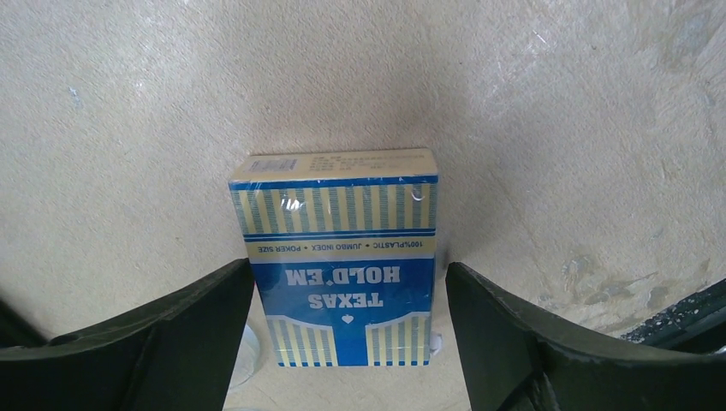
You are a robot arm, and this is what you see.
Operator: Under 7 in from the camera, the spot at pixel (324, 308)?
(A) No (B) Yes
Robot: B
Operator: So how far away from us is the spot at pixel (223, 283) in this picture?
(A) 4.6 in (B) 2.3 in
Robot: A
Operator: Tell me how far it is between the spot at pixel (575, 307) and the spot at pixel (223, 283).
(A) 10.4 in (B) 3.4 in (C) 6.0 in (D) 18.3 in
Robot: C
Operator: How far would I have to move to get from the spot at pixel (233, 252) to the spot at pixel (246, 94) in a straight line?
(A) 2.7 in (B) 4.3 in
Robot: A
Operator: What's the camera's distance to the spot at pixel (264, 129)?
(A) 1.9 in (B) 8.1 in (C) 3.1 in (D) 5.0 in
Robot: D
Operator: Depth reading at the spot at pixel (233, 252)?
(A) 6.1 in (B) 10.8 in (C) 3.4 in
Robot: A
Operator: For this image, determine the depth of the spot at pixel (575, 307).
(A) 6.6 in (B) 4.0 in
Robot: A
